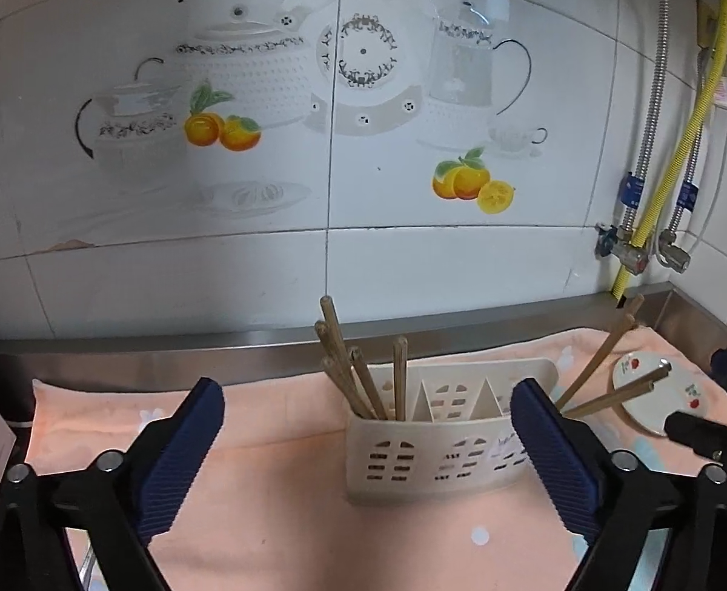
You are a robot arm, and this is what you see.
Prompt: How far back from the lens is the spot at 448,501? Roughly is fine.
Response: about 13 in

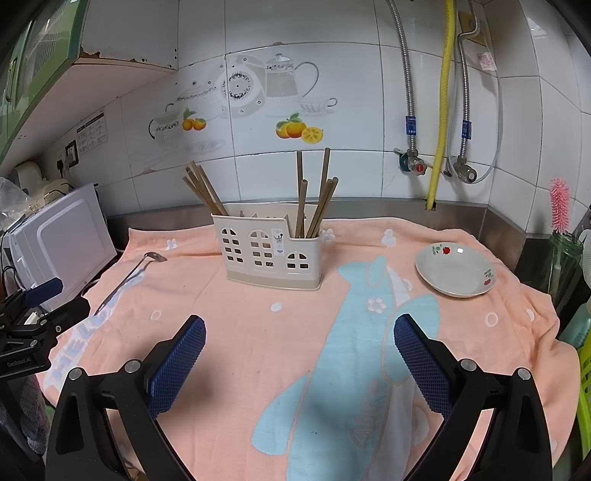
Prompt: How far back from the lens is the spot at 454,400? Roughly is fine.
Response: about 2 in

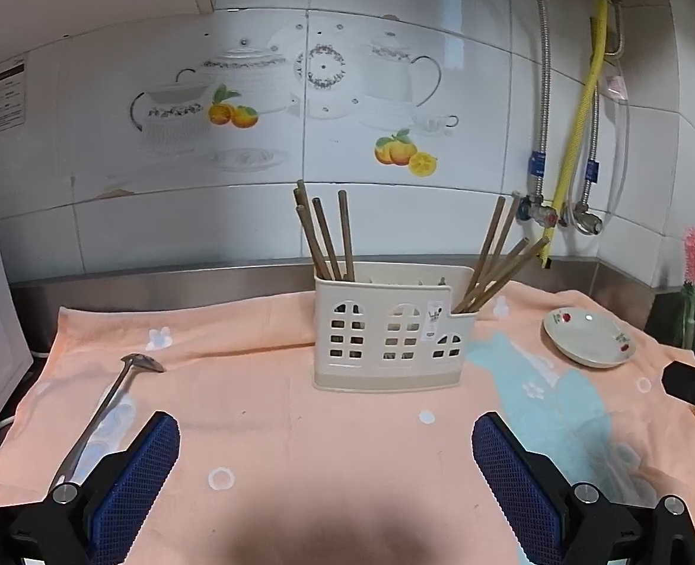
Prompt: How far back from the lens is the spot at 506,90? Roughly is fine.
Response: about 20 in

